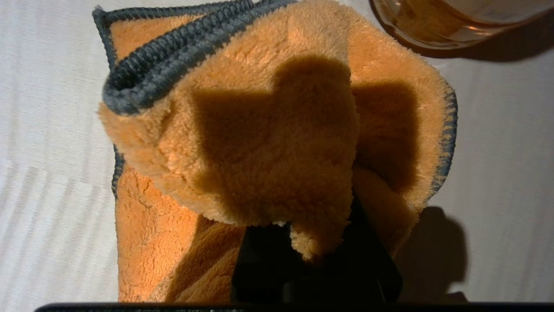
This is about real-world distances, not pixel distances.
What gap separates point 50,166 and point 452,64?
19.3 cm

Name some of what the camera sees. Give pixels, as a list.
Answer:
- cloth [268, 143]

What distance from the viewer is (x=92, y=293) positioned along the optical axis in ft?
0.453

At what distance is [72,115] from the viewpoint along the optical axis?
13.0 centimetres

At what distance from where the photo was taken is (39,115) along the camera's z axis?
0.425ft

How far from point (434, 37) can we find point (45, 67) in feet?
0.564

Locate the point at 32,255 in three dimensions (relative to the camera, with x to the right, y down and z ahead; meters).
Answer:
(-0.119, 0.047, 0.136)

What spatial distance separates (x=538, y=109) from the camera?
5.05 inches

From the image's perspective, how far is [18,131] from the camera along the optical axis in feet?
0.428

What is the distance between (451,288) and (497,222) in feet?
0.130

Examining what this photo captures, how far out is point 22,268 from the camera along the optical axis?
137 millimetres

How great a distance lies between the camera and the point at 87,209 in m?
0.134

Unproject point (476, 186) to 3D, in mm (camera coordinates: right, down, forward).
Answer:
(95, 13, 132)

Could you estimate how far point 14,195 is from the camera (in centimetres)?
13.3
